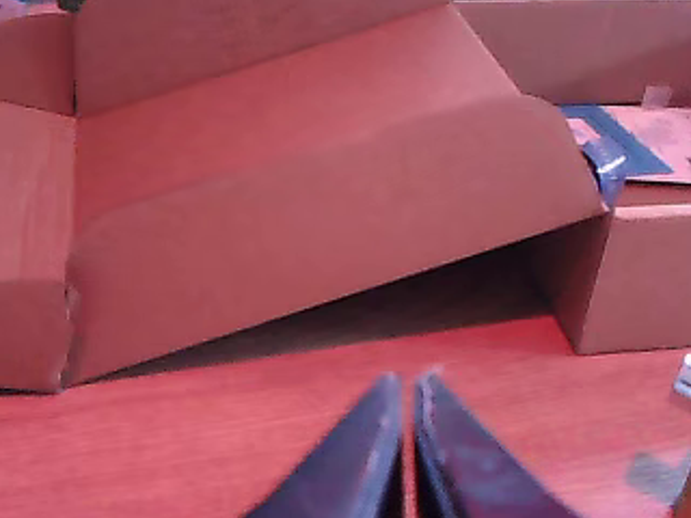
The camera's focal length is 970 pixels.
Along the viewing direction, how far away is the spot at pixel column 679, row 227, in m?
The camera is separated from the spot at pixel column 679, row 227 by 0.354 m.

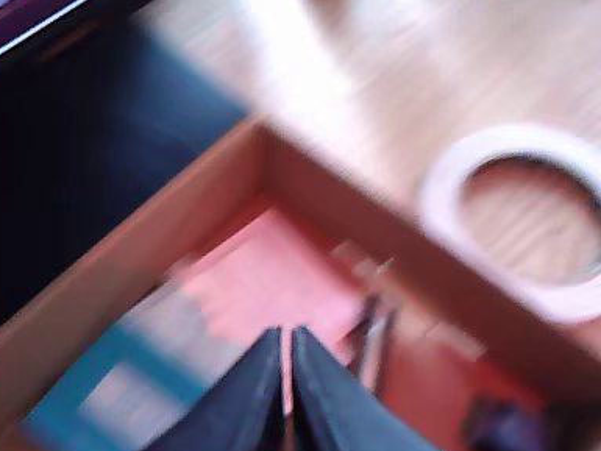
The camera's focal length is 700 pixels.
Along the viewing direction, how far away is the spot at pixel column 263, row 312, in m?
The camera is separated from the spot at pixel column 263, row 312 by 0.339 m.

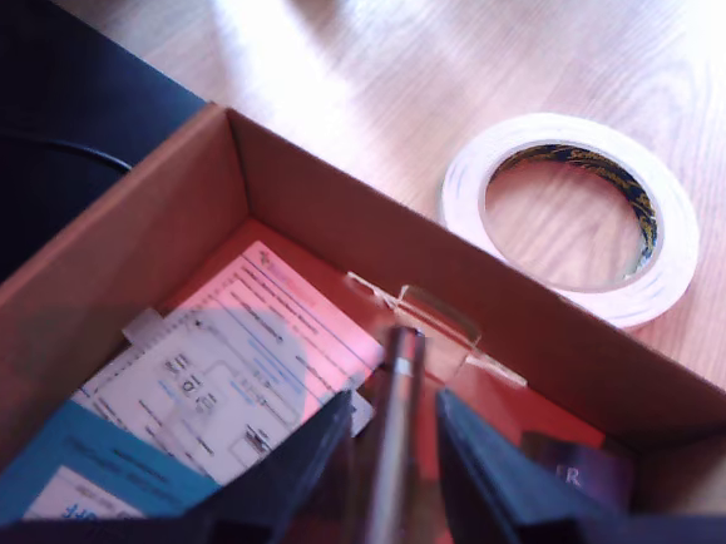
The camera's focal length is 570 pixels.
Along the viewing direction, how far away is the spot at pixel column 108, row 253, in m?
The camera is separated from the spot at pixel column 108, row 253 by 0.183 m.

